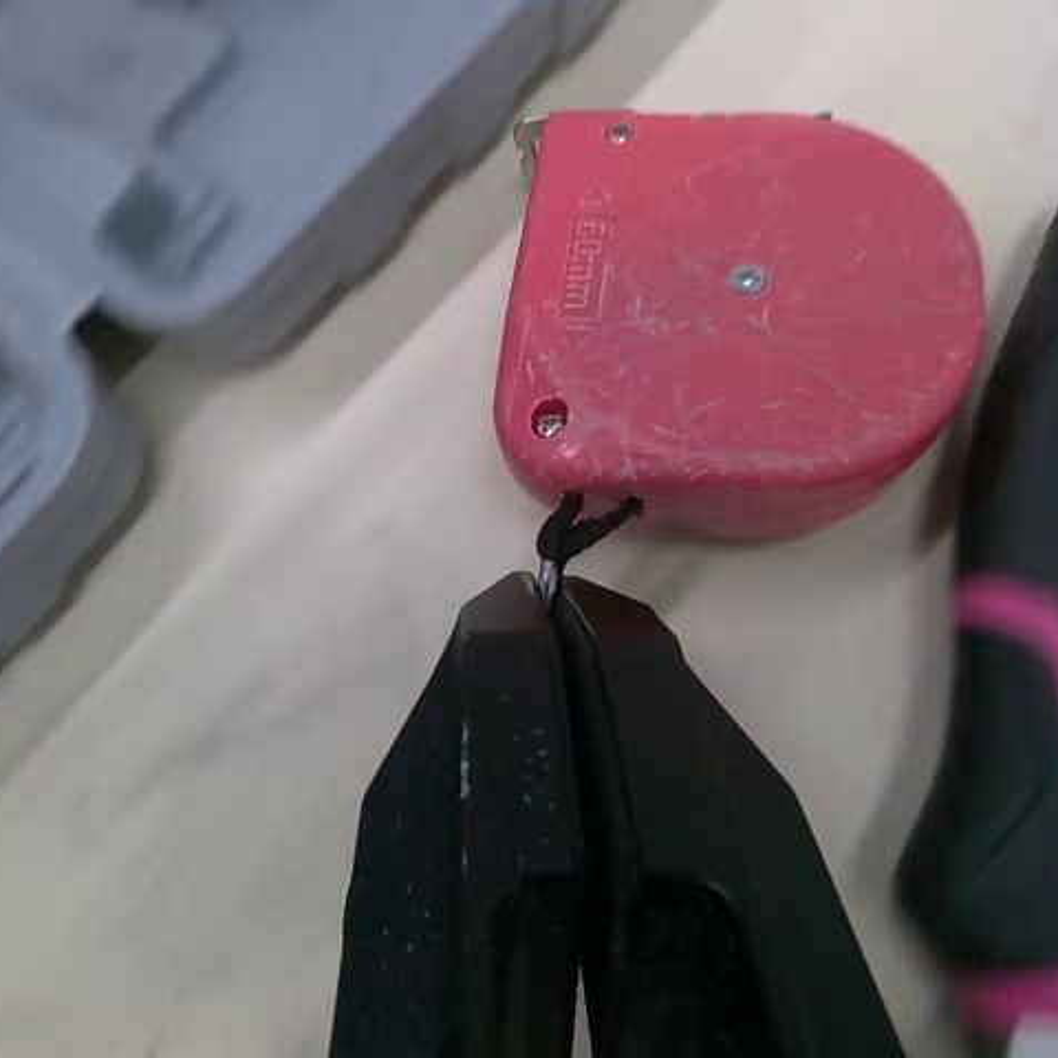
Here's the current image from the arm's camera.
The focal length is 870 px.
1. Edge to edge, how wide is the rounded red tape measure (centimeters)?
5.6 cm
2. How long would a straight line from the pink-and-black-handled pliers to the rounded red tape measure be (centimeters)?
5.2 cm
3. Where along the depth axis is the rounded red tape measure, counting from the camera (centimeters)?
10.1 cm
